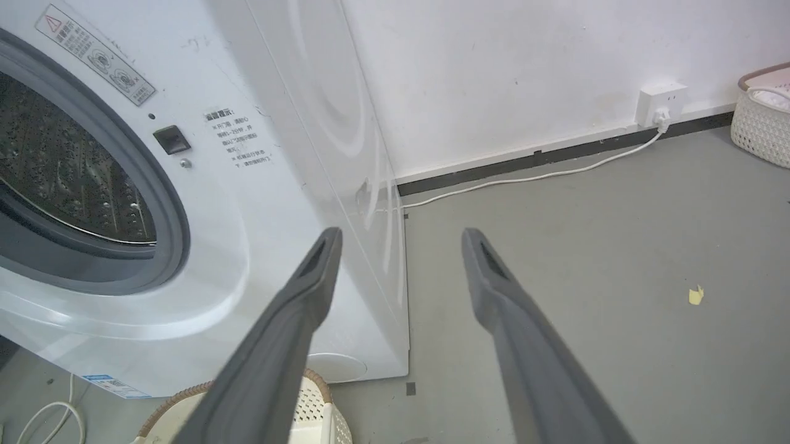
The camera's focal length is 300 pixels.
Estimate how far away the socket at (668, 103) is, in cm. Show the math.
Physical size: about 11.3 cm
Opposite edges: (637, 108), (686, 101)
Size in pixels = sqrt((686 - 637)^2 + (108 - 101)^2) = 49 px
Distance = focal length * physical size / size in pixels = 300 * 11.3 / 49 = 69.2 cm
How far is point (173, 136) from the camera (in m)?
0.248
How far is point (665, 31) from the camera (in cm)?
64.0
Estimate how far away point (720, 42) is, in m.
0.651
